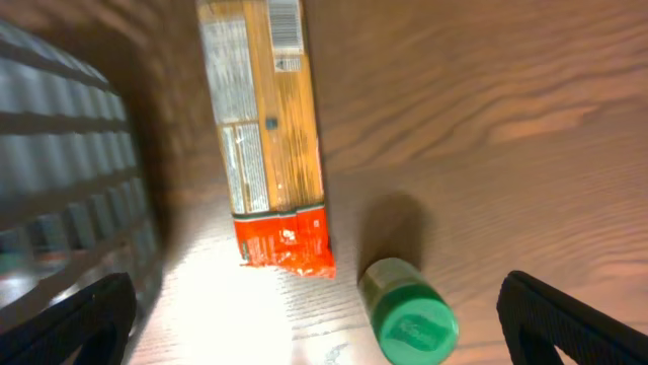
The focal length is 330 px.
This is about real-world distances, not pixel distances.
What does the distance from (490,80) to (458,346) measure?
28.9 centimetres

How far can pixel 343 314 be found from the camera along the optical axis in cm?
34.8

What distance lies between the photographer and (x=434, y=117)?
1.054 ft

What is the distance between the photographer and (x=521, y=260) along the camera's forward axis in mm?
357

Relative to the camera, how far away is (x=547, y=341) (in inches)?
3.24

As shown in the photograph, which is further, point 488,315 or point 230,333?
point 488,315

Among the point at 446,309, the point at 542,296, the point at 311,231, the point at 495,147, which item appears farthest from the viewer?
the point at 495,147

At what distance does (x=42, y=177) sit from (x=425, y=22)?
0.311 metres

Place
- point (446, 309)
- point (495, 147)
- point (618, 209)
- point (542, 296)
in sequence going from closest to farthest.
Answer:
point (542, 296) → point (446, 309) → point (495, 147) → point (618, 209)

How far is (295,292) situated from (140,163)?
7.56 inches

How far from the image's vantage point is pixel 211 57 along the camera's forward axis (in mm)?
266

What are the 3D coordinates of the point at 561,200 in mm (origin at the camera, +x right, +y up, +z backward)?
(258, -21, -350)

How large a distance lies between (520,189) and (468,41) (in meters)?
0.161

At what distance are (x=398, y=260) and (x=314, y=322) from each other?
11.1cm

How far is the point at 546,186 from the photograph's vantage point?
345mm

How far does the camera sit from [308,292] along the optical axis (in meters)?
0.340

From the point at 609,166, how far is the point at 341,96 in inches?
11.76

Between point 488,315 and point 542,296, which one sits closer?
point 542,296

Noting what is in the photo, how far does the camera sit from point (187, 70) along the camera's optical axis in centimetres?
29.3

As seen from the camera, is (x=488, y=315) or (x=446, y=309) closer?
(x=446, y=309)

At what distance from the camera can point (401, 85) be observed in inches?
12.33

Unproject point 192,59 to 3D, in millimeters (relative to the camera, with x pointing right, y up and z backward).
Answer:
(-115, 109, -292)

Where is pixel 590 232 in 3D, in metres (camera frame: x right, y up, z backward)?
(0.299, -0.057, -0.360)
